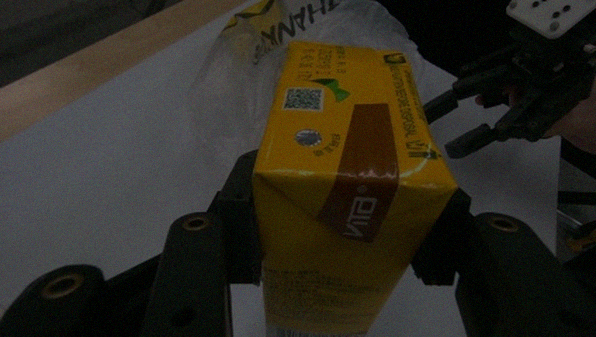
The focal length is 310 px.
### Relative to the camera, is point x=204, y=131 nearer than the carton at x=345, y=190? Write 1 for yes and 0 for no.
0

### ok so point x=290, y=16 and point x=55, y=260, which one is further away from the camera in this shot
Point x=290, y=16.

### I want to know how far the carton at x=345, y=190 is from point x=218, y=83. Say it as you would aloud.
Twenty centimetres.

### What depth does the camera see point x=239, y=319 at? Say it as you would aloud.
Twenty-three centimetres.

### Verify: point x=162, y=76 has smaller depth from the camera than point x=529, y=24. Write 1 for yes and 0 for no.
0

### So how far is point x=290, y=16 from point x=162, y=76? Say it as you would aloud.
Sixteen centimetres.

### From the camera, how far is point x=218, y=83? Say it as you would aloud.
Twenty-four centimetres.

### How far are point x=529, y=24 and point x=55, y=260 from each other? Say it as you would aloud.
Forty-one centimetres.

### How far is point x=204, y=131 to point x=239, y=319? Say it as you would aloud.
Fifteen centimetres.

